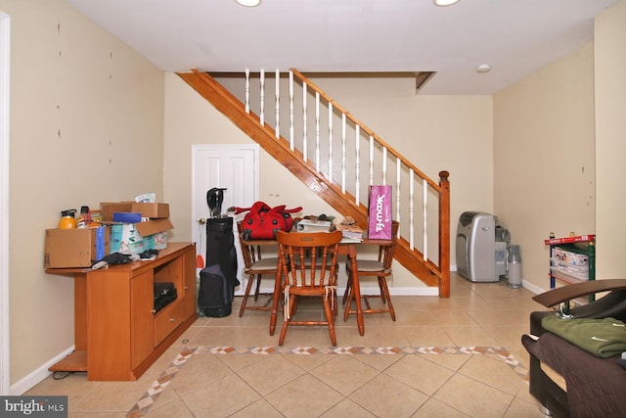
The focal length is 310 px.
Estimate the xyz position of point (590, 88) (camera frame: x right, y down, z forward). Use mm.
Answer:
(2628, -1140, 2920)

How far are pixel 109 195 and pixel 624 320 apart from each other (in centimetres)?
365

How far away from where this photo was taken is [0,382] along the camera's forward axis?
1770mm

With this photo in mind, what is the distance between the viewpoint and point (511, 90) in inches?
163

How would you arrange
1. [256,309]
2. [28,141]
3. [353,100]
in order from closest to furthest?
[28,141] → [256,309] → [353,100]

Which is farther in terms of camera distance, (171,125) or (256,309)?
(171,125)

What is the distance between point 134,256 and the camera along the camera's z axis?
2248 mm

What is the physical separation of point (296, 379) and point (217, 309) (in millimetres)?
1316

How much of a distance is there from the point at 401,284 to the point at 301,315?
138 cm

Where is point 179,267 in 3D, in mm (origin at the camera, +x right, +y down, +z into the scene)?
(-1203, 529, 2775)

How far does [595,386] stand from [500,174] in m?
3.81

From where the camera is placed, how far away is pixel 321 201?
3660 mm

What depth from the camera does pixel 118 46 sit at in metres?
2.86

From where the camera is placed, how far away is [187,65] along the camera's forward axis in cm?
347

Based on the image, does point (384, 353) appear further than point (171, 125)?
No

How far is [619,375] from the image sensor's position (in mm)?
1143

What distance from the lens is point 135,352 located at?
2.01m

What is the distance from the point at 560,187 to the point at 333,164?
2.70 m

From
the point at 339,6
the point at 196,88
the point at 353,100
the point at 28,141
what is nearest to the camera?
the point at 28,141

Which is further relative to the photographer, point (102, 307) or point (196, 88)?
point (196, 88)

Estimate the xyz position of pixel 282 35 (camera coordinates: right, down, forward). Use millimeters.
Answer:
(-281, -1579, 2811)

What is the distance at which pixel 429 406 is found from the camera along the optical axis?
5.67 feet

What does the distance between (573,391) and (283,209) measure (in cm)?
232
